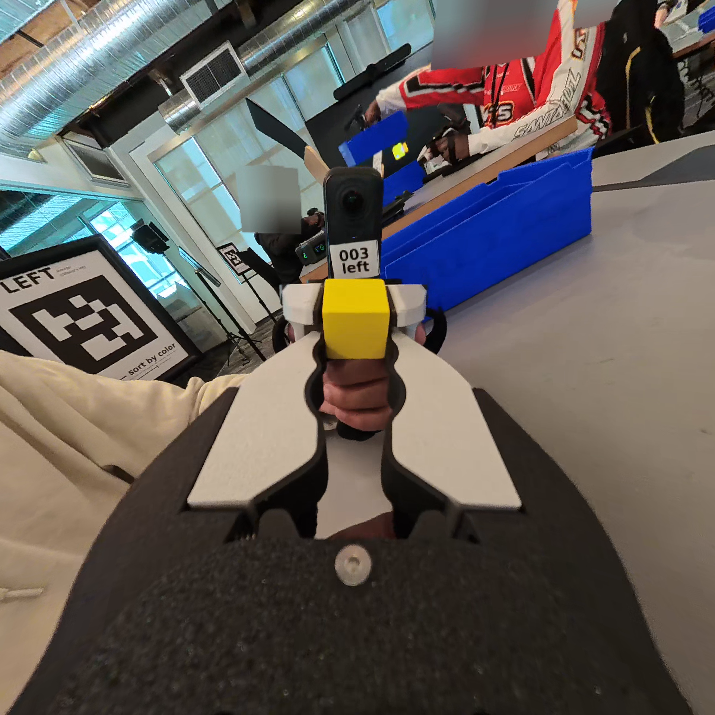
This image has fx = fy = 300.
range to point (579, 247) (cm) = 39
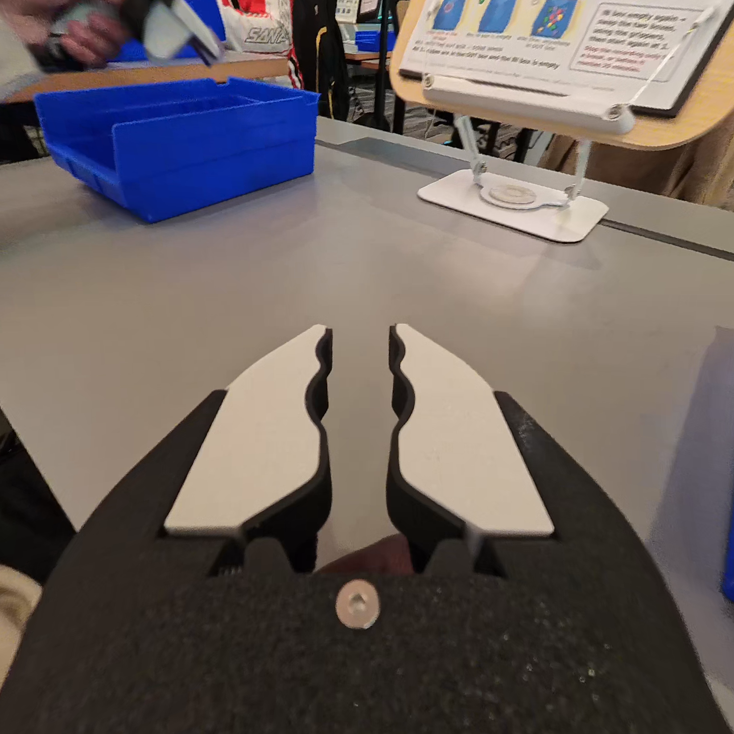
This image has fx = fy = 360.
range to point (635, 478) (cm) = 21
